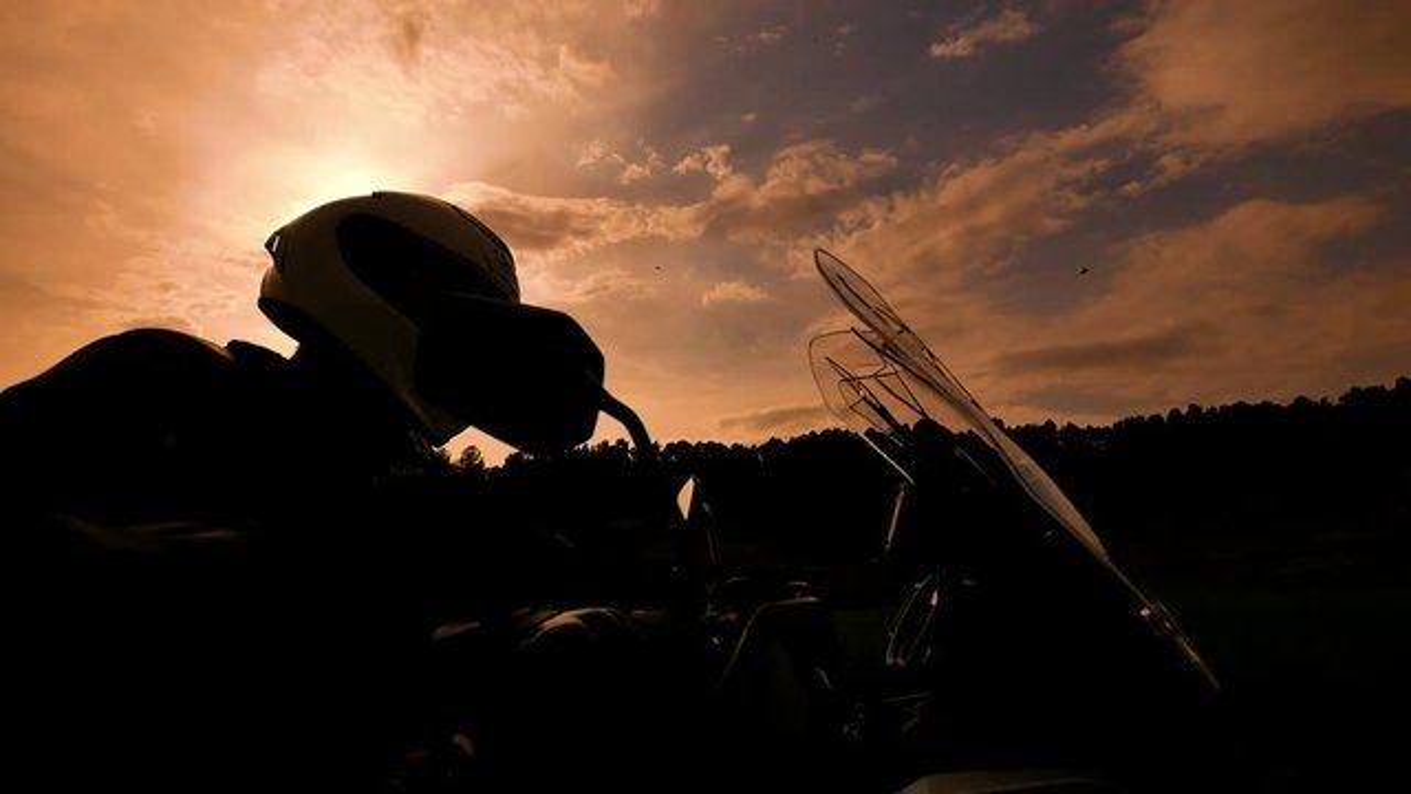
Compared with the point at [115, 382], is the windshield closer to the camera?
no
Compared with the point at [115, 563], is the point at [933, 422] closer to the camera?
no
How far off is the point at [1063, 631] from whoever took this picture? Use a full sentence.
The point at [1063, 631] is at a depth of 75 centimetres.
